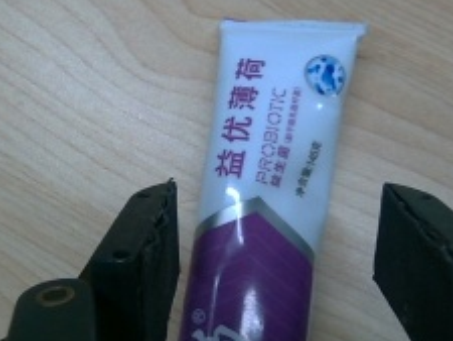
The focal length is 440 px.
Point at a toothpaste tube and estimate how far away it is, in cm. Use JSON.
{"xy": [286, 59], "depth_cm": 12.9}
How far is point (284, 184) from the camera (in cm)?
12.2
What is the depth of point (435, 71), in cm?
14.5
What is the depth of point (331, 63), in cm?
12.9
